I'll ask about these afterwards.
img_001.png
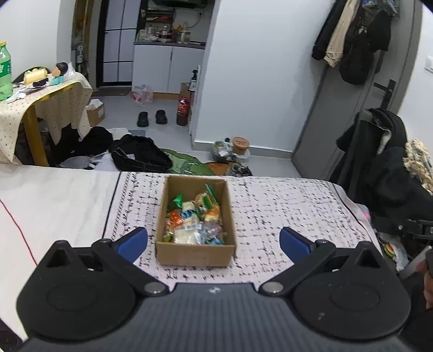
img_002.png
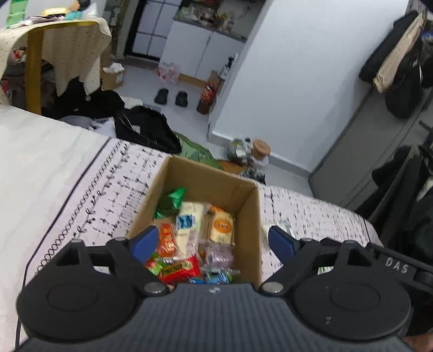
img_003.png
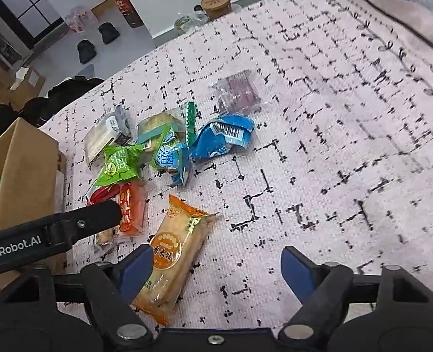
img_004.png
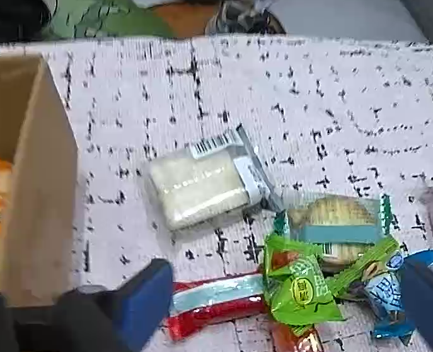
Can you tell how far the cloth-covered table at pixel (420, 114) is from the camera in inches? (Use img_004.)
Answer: 14 inches.
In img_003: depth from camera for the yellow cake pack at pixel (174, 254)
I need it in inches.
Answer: 8 inches.
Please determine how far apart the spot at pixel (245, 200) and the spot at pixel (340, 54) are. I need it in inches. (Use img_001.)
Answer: 46 inches.
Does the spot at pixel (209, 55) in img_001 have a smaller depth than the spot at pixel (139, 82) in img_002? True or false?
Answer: True.
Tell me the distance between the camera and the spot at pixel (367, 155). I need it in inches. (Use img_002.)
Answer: 40 inches.
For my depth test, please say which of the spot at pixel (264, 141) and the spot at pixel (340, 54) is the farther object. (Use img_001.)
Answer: The spot at pixel (264, 141).
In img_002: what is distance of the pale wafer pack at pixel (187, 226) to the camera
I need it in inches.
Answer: 12 inches.
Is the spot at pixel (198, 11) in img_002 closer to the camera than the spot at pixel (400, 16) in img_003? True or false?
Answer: False.
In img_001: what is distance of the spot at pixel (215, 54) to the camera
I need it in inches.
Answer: 45 inches.
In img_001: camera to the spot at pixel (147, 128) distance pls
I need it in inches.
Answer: 70 inches.
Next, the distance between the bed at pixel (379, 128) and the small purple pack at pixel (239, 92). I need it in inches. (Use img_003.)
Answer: 5 inches.
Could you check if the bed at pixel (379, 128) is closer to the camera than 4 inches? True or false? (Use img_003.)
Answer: False.
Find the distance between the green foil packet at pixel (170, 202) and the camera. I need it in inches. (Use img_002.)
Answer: 12 inches.
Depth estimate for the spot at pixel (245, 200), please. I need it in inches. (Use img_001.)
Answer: 24 inches.
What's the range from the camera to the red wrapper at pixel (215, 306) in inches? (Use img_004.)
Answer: 10 inches.
